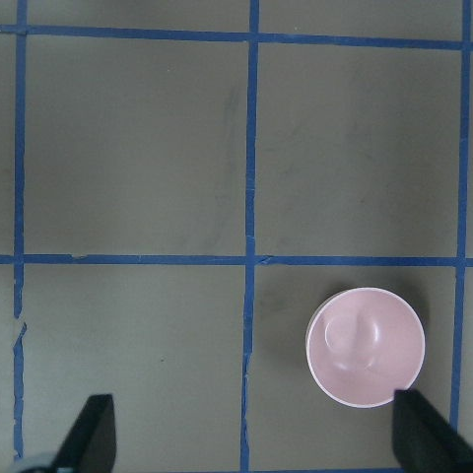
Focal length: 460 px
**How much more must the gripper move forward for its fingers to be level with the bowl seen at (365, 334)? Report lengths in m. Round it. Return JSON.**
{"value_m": 0.33}

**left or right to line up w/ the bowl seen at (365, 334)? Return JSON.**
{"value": "right"}

